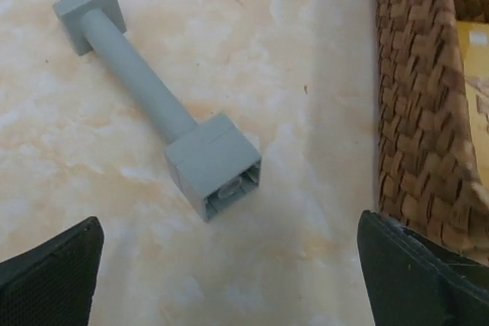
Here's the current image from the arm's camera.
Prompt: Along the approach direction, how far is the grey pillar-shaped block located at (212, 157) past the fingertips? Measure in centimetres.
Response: 3.9 centimetres from the fingertips.

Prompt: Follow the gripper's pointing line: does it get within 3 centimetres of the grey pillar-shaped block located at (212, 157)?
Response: yes

